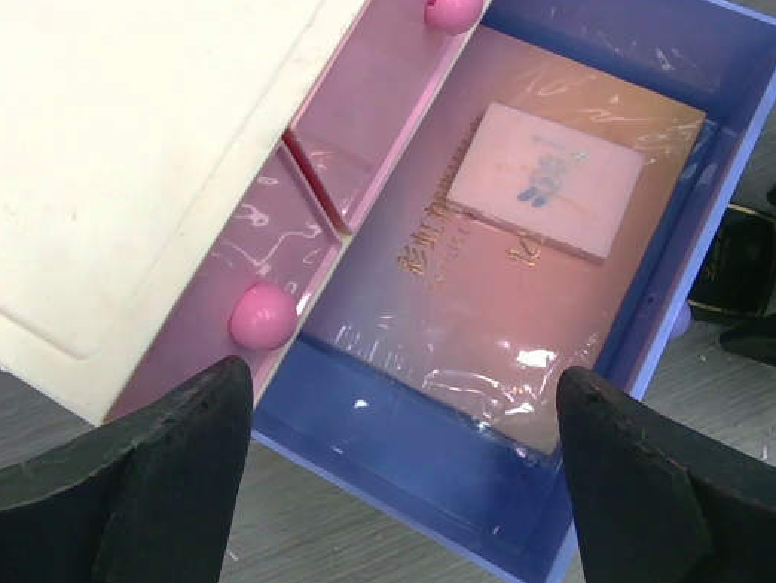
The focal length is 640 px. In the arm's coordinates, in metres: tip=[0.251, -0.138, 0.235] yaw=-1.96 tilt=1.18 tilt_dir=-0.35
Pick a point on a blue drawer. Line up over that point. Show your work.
Blue drawer: pixel (692, 46)
Spot straight below the gripper: (431, 435)
Error right in the image ≈ 0.111 m
Error up in the image ≈ 0.153 m
Image right, in the arm's axes = (cos(yaw), sin(yaw)) = (cos(-1.96), sin(-1.96)) = (-0.379, -0.925)
Image up, in the arm's axes = (-sin(yaw), cos(yaw)) = (0.925, -0.379)
Move = error right * image right + error up * image up = 0.111 * (-0.379, -0.925) + 0.153 * (0.925, -0.379) = (0.099, -0.161) m
Goal = tip + move = (0.251, -0.138) + (0.099, -0.161) = (0.350, -0.299) m
Length of the move = sqrt(0.099^2 + (-0.161)^2) = 0.189 m
Lined up before moving (within 0.02 m)? 0.189 >= 0.02, so no
